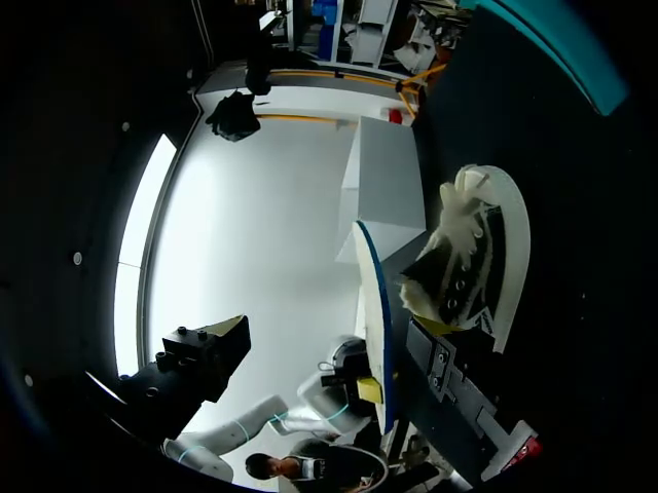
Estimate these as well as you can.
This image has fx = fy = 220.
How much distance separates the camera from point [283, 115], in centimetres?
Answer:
roughly 128.5 cm
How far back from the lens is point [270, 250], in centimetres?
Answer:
roughly 165.0 cm
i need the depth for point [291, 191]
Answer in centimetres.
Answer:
roughly 175.8 cm
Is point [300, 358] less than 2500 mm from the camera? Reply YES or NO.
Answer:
YES
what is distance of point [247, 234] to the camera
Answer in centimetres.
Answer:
roughly 166.3 cm
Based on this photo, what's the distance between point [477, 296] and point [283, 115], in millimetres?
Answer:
roughly 1533 mm
